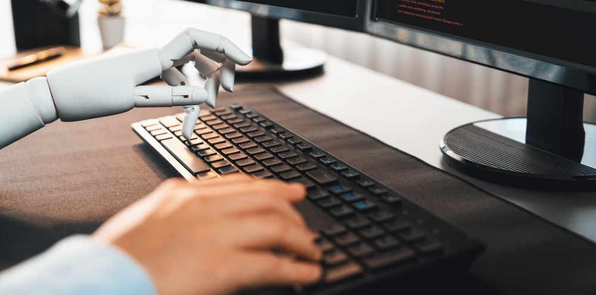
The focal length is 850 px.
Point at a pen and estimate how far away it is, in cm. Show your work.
Pixel: (37, 58)
Edges: (7, 67), (65, 48)
Span in pixels = √((65 − 7)² + (67 − 48)²) = 61 px
True span ≈ 11.8 cm
Distance from the camera = focal length × true span / span in pixels = 850 × 11.8 / 61 = 164.4 cm
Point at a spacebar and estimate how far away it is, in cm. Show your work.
Pixel: (185, 156)
Edges: (164, 139), (205, 171)
Span in pixels = √((205 − 164)² + (171 − 139)²) = 52 px
True span ≈ 6.6 cm
Distance from the camera = focal length × true span / span in pixels = 850 × 6.6 / 52 = 107.9 cm
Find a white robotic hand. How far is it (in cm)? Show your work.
Pixel: (207, 64)
Edges: (184, 136), (209, 32)
Span in pixels = √((209 − 184)² + (136 − 32)²) = 107 px
True span ≈ 14.0 cm
Distance from the camera = focal length × true span / span in pixels = 850 × 14.0 / 107 = 111.2 cm
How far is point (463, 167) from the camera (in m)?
1.088
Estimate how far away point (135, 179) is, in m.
1.070
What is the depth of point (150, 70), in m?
1.072
